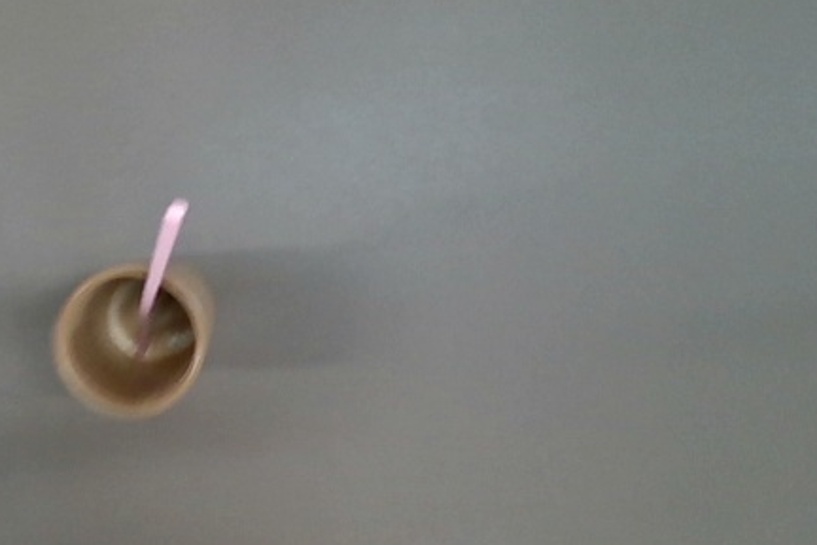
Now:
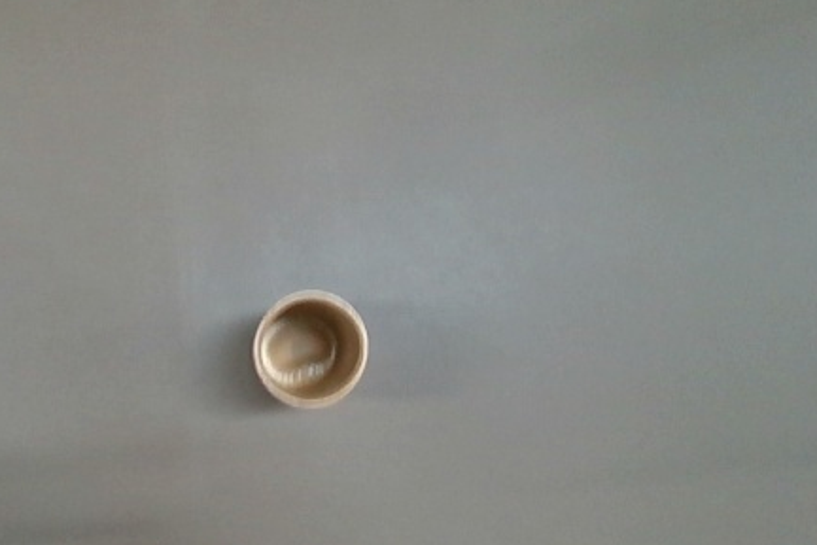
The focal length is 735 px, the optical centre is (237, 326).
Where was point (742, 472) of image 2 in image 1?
[702, 437]
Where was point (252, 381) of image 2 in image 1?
[104, 353]
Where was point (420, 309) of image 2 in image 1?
[308, 255]
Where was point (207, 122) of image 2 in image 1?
[21, 20]
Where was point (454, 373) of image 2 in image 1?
[353, 334]
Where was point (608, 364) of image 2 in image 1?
[543, 314]
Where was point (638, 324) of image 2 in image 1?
[583, 263]
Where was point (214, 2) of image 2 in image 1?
out of view
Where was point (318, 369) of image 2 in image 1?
[178, 340]
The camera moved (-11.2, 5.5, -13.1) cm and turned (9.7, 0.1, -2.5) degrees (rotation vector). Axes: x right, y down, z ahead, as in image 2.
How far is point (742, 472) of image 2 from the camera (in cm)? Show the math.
Match in image 1: (702, 437)
Lens distortion: small
Without the rotation = (702, 437) rotated by (-9.7, -0.1, 2.5) degrees = (712, 590)
Shift in y = 590 − 472 = 118 px
Pixels from centre = 590 − 326 = 264 px
Depth = (focal length × move down − pixels from centre × move ahead) / shift = (735 × 5.5 − 264 × (-13.1)) / 118 = (4042.5 − (-3458.4)) / 118 = 7500.9 / 118 = 63.6 cm
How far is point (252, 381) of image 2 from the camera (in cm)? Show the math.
Match in image 1: (104, 353)
Lens distortion: small
Without the rotation = (104, 353) rotated by (-9.7, -0.1, 2.5) degrees = (96, 474)
Shift in x = 96 − 252 = -156 px
Pixels from centre = 96 − 237 = -141 px
Depth = (focal length × move right − pixels from centre × move ahead) / shift = (735 × (-11.2) − (-141) × (-13.1)) / (-156) = (-8232 − 1847.1) / (-156) = -10079.1 / (-156) = 64.6 cm
